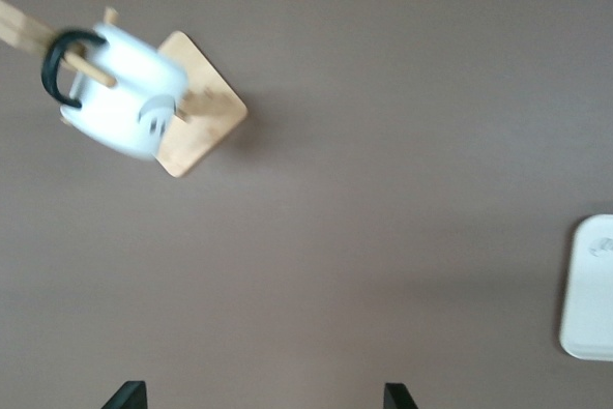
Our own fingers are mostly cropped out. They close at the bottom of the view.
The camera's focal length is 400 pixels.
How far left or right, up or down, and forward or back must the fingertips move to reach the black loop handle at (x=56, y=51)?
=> 17.7 cm to the left, 20.8 cm up and 17.0 cm forward
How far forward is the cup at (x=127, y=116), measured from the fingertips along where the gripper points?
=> around 19.7 cm
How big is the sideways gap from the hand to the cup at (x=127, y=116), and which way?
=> 13.2 cm to the left
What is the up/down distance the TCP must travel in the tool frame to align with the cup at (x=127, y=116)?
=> 16.4 cm up
